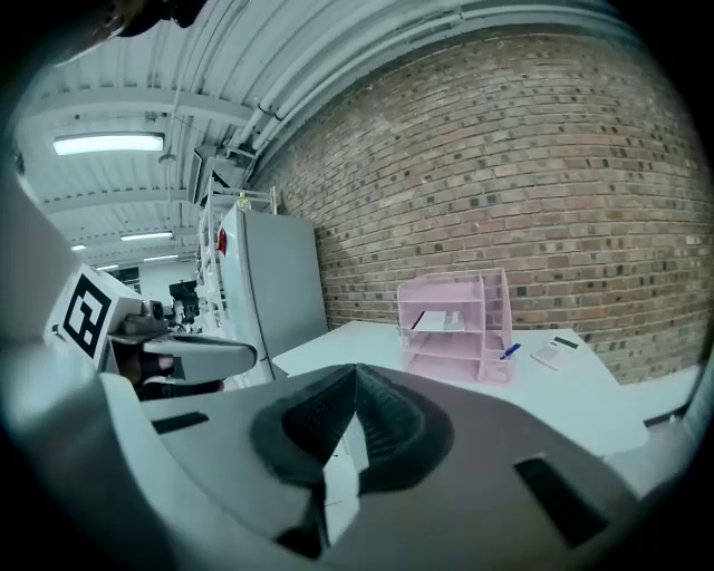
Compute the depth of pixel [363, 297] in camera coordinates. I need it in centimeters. about 106.2 centimeters
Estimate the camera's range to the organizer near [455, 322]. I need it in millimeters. about 429 millimeters
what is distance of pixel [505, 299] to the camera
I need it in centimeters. about 46.3 centimeters
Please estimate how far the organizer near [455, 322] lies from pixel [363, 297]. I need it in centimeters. about 67.5 centimeters
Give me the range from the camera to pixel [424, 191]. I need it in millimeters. about 739 millimeters
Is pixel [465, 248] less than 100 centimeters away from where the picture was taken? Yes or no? yes
